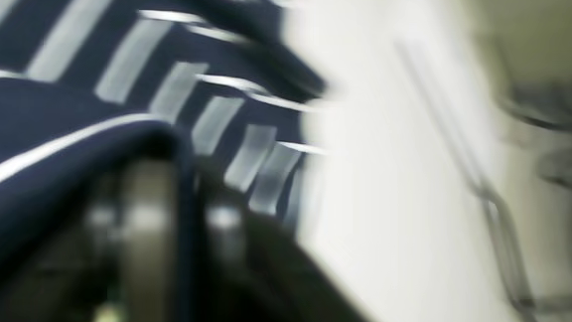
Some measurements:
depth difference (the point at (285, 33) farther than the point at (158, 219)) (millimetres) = 204
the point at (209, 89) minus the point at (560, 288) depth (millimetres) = -479
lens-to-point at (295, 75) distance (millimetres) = 282
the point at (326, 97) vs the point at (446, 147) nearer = point at (326, 97)
